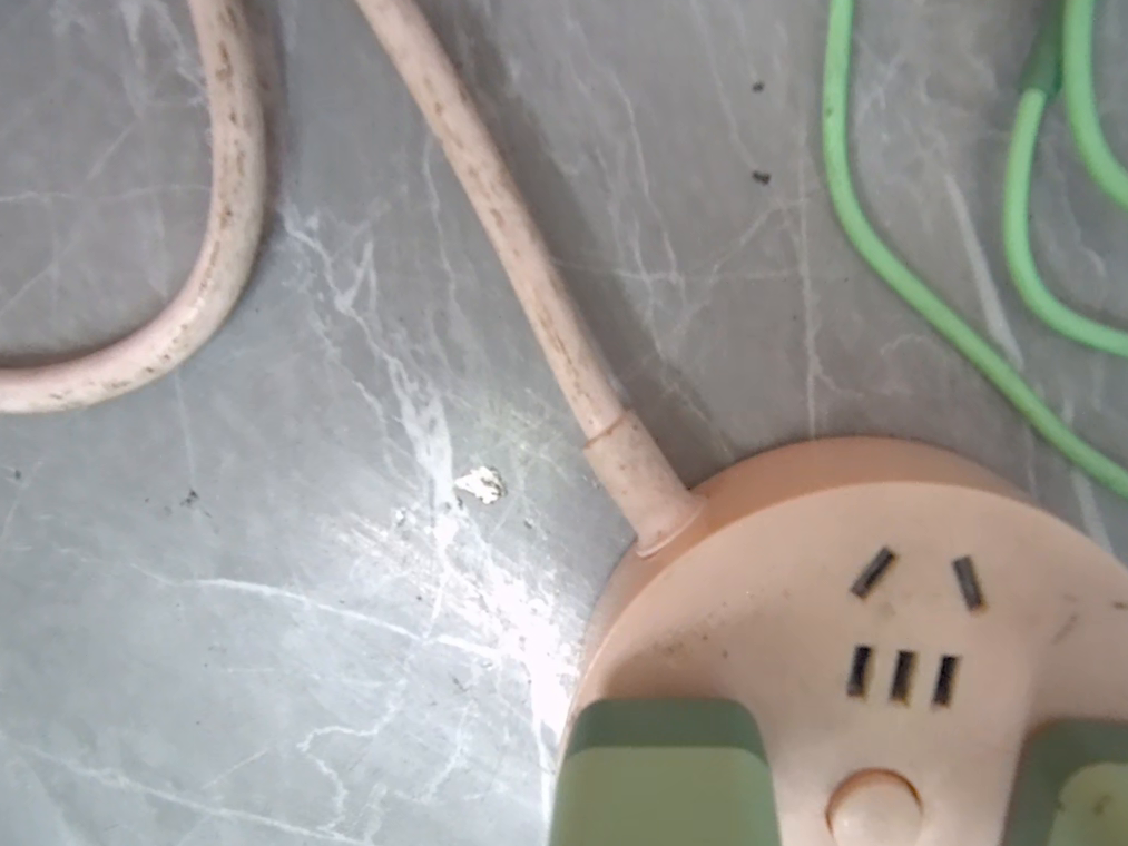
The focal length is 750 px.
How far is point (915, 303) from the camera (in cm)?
11.5
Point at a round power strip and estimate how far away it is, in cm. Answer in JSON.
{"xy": [866, 597], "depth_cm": 10.1}
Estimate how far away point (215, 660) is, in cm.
13.7
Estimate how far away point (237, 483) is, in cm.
12.7
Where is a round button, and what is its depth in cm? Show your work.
Position in the image: (874, 810)
Endpoints: (833, 837), (917, 796)
Span in the image = √((917 − 833)² + (837 − 796)²) = 93 px
Physical span ≈ 1.3 cm
Depth = focal length × physical span ÷ span in the image = 750 × 1.3 ÷ 93 = 10.5 cm
